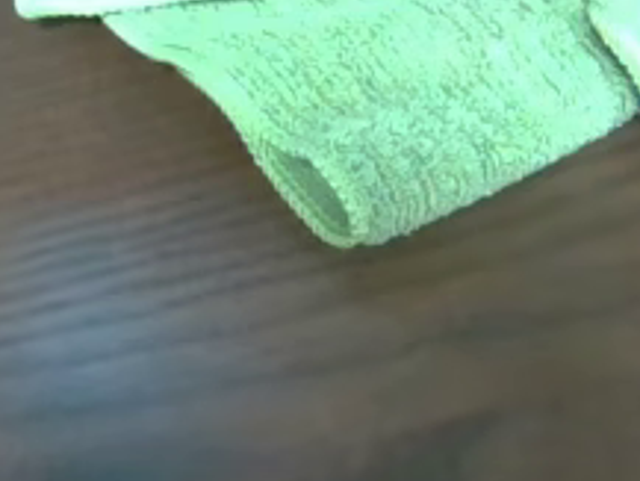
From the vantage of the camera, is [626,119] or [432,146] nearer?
[432,146]

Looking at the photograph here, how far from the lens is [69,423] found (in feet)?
0.617

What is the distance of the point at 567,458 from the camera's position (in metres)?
0.195

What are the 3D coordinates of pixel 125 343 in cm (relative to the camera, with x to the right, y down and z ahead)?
(-4.1, 2.2, 19.9)

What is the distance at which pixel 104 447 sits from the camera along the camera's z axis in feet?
0.610

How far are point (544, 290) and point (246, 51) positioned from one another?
0.084m

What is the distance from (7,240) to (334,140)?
0.075 metres

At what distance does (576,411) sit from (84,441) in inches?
3.83

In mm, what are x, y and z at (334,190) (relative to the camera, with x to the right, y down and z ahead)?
(2, -10, 207)

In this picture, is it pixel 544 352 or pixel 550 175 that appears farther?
pixel 550 175

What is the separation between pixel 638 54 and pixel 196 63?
0.093 meters

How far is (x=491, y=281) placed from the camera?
21.6 cm

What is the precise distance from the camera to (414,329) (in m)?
0.208

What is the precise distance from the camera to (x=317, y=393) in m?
0.197

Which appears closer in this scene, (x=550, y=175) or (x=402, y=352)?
(x=402, y=352)

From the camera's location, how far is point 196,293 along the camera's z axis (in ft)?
0.682

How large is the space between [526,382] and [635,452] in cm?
2.3

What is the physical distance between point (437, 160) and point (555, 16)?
4.7 cm

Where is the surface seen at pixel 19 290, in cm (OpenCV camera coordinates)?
(-6.6, 1.1, 20.4)

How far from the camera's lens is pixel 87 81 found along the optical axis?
0.239 meters

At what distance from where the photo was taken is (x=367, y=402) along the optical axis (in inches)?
7.77
